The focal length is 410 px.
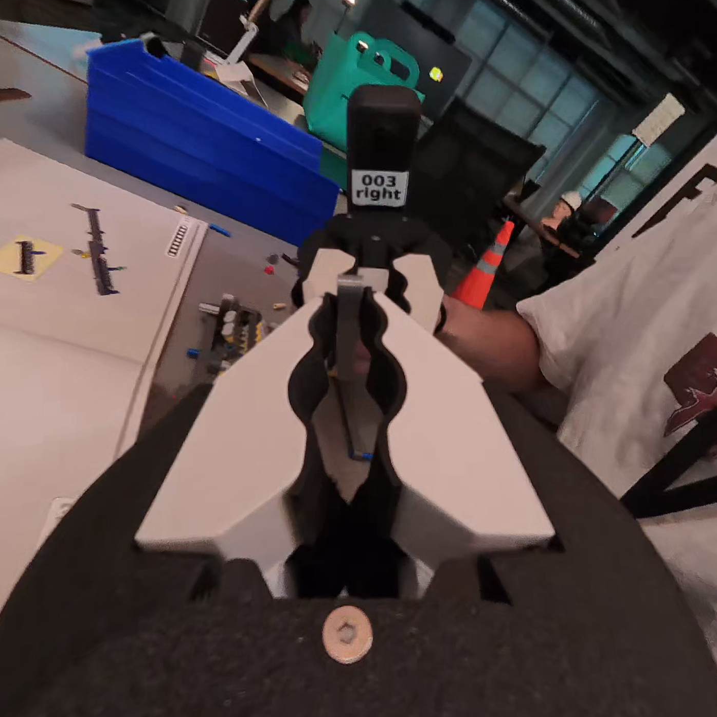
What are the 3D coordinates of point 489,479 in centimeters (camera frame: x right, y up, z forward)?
(2.3, -2.1, 7.5)

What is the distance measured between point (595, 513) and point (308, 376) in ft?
0.210

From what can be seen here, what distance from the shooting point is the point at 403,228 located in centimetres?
28.6

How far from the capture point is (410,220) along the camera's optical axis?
29.8 cm

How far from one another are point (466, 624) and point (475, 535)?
0.015m

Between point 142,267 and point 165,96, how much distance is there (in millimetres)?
204

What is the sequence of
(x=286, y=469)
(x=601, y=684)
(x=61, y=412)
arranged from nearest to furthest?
(x=601, y=684), (x=286, y=469), (x=61, y=412)

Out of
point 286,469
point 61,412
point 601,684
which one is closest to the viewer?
point 601,684

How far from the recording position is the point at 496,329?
1.576ft

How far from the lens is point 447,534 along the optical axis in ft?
0.220

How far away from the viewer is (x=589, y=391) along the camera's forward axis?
1.373ft

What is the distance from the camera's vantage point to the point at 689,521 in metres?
0.295

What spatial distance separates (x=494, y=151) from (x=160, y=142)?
3.766 ft

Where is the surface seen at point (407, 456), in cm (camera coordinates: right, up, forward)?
(0.9, -1.8, 7.8)

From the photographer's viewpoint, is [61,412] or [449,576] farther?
[61,412]

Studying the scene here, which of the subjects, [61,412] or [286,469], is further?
[61,412]

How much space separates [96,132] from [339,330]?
460 millimetres

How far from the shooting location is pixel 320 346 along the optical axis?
0.113 metres

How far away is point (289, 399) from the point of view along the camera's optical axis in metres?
0.091

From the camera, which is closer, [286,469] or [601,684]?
[601,684]

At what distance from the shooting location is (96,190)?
400mm

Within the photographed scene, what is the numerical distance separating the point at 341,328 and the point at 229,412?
62 mm

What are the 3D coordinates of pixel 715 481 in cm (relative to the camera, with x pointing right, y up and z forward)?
(23.5, -8.0, 28.0)
